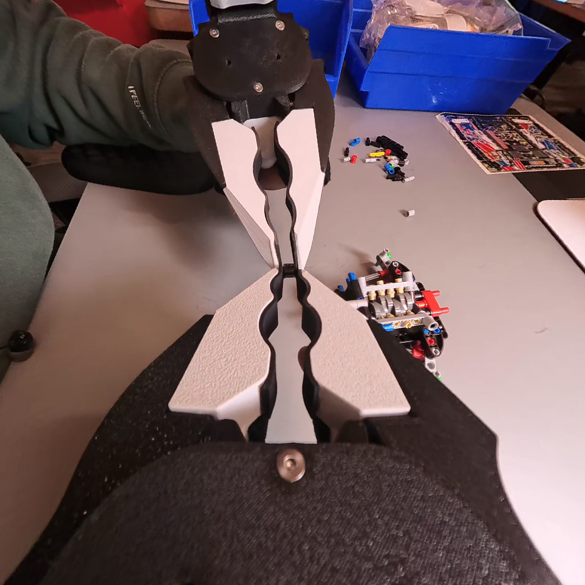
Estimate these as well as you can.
In the depth comparison of the point at [119, 184] and the point at [288, 30], the closer one is the point at [288, 30].
Looking at the point at [495, 376] and the point at [190, 226], what sits nearer the lens is the point at [495, 376].
The distance of the point at [207, 184] from the point at [190, 226] is about 0.062 m.
In this image, the depth of the point at [149, 109] is roughly 0.237 m.
The photo places the point at [207, 184] at a depth of 0.283 m.
The z-distance from the camera to the point at [469, 252] is 0.269 m.
Going straight from the point at [288, 30] to the point at [469, 252] covers 0.258 m.
